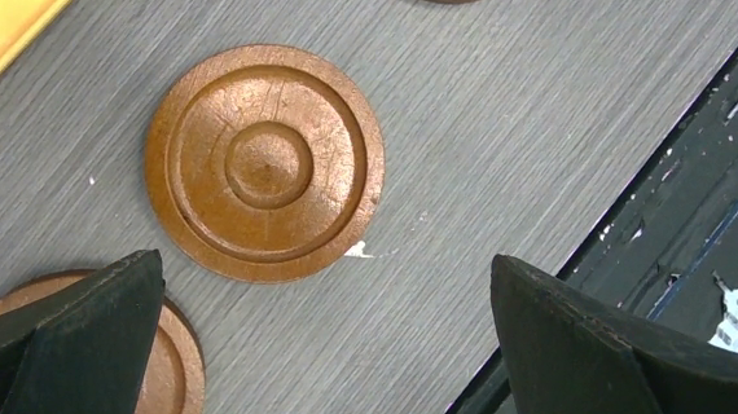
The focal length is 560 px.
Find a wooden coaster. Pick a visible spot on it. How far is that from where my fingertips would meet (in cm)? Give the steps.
Where the fingertips would meet: at (324, 265), depth ≈ 14.9 cm
Wooden coaster: at (263, 164), depth ≈ 26.1 cm
Ahead = object depth − fingertip depth = 26.1 − 14.9 = 11.2 cm
Right of the fingertips ≈ -3.0 cm
Down from the fingertips ≈ -3.3 cm
Total distance = √(ahead² + right² + down²) = √(11.2² + (-3.0)² + (-3.3)²) = 12.1 cm
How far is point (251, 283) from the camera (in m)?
0.273
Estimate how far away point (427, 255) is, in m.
0.291
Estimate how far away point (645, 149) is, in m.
0.309
